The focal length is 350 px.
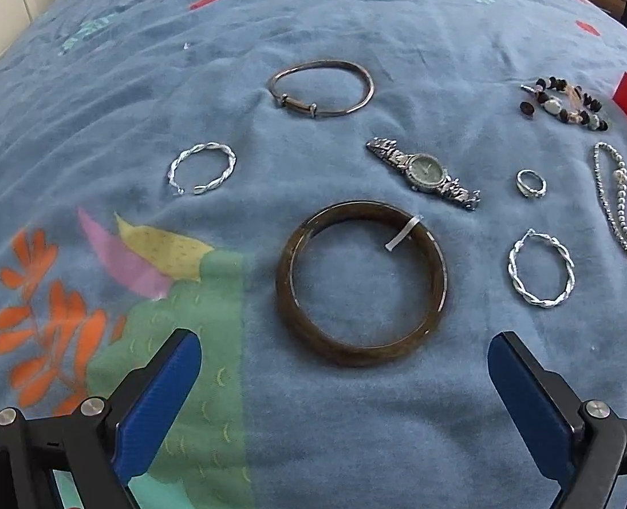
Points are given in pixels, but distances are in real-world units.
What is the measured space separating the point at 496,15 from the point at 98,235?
0.45m

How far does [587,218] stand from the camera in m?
0.16

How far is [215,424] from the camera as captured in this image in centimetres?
12.6

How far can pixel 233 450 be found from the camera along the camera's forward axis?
121 millimetres

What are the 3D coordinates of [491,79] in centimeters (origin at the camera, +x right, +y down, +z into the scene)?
(13.4, -13.3, 22.0)

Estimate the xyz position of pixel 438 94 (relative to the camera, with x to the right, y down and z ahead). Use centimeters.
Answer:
(8.3, -10.8, 21.0)

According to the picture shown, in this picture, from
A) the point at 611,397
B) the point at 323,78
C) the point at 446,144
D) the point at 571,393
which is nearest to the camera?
the point at 571,393

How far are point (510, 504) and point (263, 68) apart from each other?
0.30m

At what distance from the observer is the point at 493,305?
14.7 centimetres

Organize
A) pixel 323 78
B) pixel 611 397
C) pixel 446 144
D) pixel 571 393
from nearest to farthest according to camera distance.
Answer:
pixel 571 393 < pixel 611 397 < pixel 446 144 < pixel 323 78

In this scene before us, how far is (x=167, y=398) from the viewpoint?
0.09 m

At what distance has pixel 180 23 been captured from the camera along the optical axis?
287 millimetres

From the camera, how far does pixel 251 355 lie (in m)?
0.14

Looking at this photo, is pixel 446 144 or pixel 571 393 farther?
pixel 446 144

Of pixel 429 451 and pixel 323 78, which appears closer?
pixel 429 451

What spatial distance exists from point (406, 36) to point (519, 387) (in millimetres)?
280

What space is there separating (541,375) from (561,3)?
0.69 m

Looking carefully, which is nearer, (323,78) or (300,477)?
(300,477)

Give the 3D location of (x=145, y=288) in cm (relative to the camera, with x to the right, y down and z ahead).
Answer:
(-8.1, 1.7, 15.5)

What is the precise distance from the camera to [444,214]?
17.0cm

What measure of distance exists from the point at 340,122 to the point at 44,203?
198mm

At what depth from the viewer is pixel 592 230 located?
0.16 meters

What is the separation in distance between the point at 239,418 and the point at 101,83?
28.3 cm
